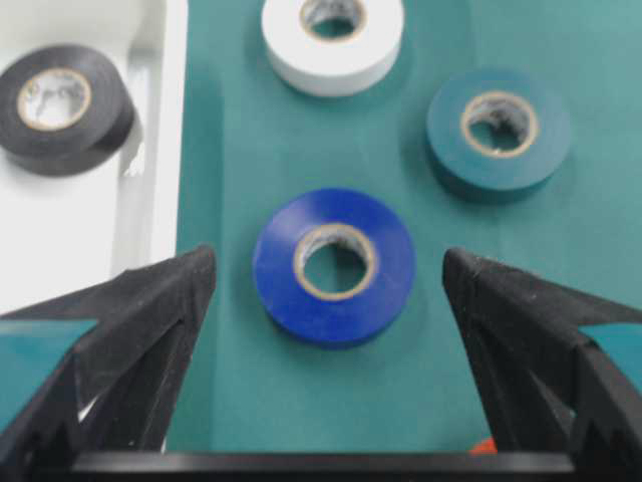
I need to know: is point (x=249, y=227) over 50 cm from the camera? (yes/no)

No.

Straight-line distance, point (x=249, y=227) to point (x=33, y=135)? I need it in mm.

116 mm.

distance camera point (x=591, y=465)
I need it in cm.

9.2 cm.

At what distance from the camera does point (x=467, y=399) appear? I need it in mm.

291 mm.

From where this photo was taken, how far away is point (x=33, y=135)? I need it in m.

0.321 m.

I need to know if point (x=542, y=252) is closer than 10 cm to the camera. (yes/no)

No.

